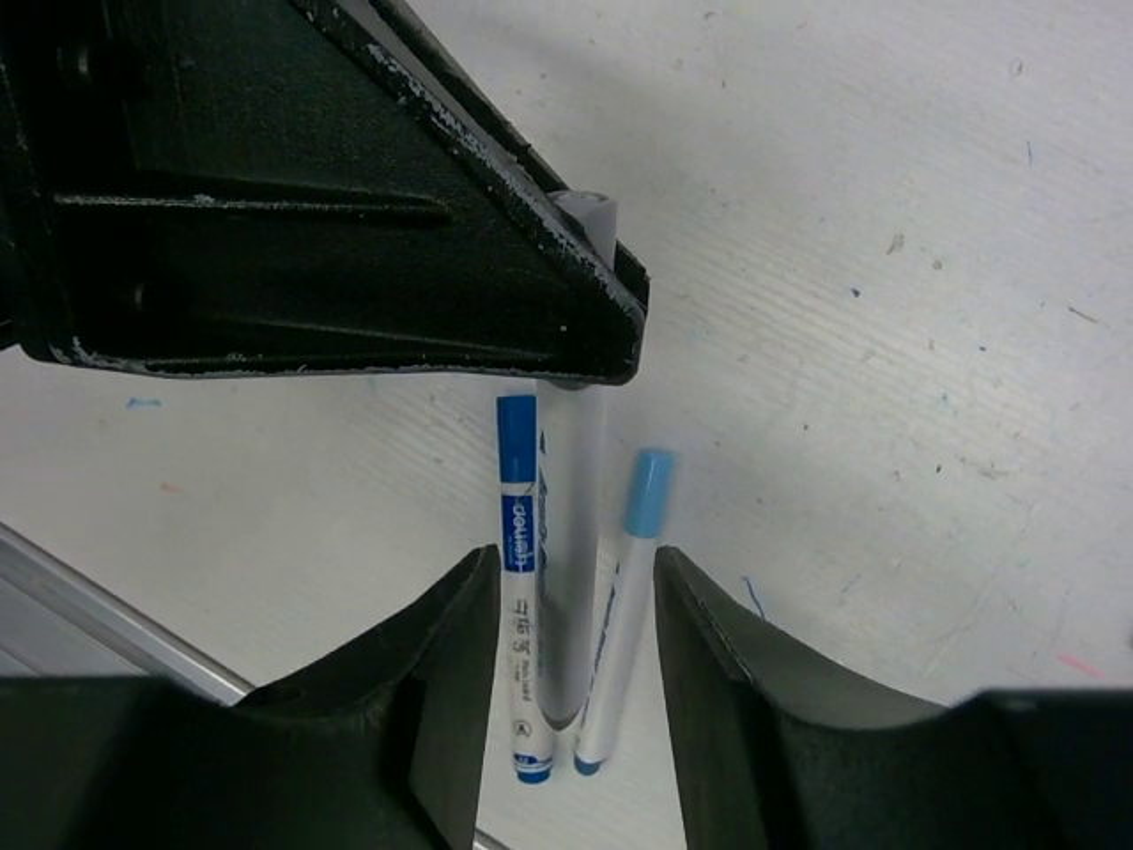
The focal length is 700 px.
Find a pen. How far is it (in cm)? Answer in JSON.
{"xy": [643, 523], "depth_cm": 24.6}
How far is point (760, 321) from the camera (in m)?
0.24
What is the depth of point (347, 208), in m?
0.10
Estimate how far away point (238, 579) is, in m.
0.28
